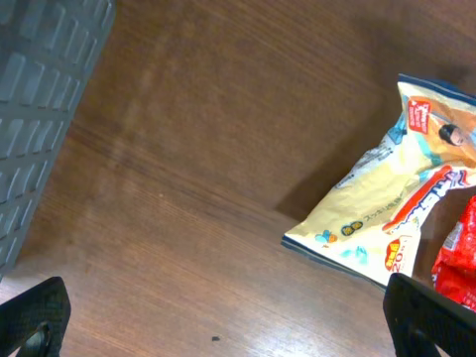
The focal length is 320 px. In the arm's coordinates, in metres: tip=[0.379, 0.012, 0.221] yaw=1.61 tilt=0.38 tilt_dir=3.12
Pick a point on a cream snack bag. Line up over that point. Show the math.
Cream snack bag: pixel (453, 142)
Where the gripper would land: (222, 194)
Offset right in the picture ≈ 0.170 m
Offset up in the picture ≈ 0.051 m
Picture right, in the arm's axes = (cos(yaw), sin(yaw)) = (cos(1.61), sin(1.61)) = (-0.039, 0.999)
Picture up, in the arm's axes = (-sin(yaw), cos(yaw)) = (-0.999, -0.039)
Move = offset right · picture right + offset up · picture up = 0.170 · (-0.039, 0.999) + 0.051 · (-0.999, -0.039) = (-0.058, 0.168) m
Target = tip + move = (0.379, 0.012) + (-0.058, 0.168) = (0.321, 0.180) m
Distance to move = √((-0.058)² + 0.168²) = 0.178 m
Lined up already (within 0.02 m)? 0.178 ≥ 0.02, so no
